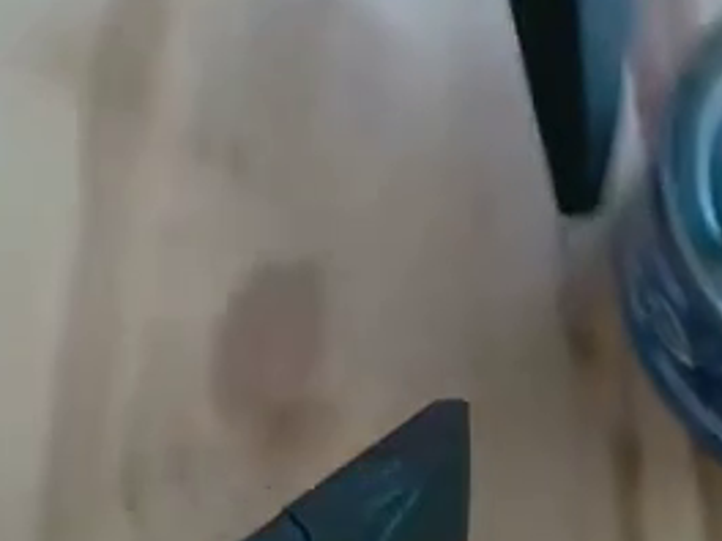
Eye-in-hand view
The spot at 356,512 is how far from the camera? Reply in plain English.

It's 7.5 centimeters away.

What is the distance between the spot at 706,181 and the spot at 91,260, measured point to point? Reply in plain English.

Roughly 9.6 centimeters in a straight line.

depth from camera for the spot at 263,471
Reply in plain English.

The camera is 13.5 centimeters from the spot at 263,471.

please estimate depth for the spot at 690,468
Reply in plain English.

13.2 centimeters or so.

